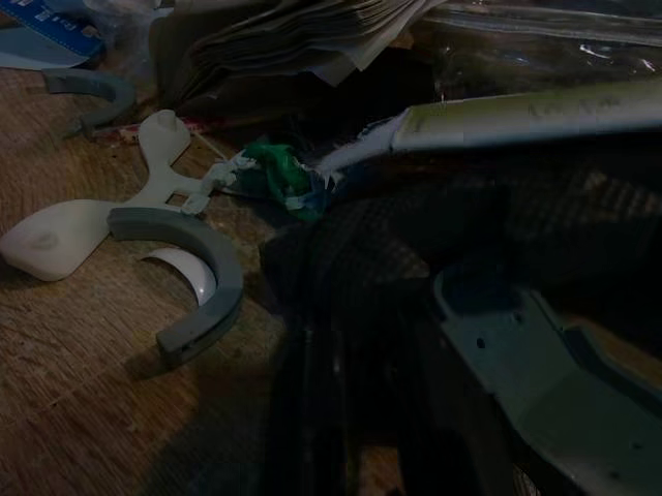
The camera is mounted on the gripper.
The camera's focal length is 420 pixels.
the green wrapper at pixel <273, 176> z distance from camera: 6.2 inches
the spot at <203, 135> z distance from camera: 8.5 inches
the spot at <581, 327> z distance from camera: 5.0 inches
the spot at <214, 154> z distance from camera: 8.2 inches
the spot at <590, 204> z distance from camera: 3.9 inches
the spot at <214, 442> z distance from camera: 3.9 inches
